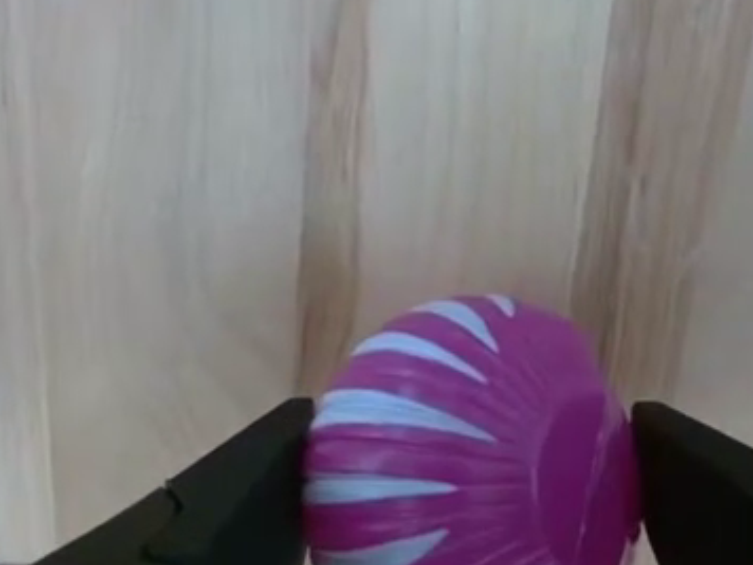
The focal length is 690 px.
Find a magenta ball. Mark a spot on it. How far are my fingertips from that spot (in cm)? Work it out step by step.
Where the fingertips would meet: at (485, 440), depth ≈ 11.0 cm
Magenta ball: at (470, 462), depth ≈ 8.1 cm
Forward = object depth − fingertip depth = 8.1 − 11.0 = -2.9 cm
Right of the fingertips ≈ -0.4 cm
Down from the fingertips ≈ -0.2 cm
Straight-line distance = √(forward² + right² + down²) = √((-2.9)² + (-0.4)² + (-0.2)²) = 2.9 cm
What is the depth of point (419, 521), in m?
0.080
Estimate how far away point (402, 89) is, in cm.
11.1
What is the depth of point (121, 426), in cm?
12.8
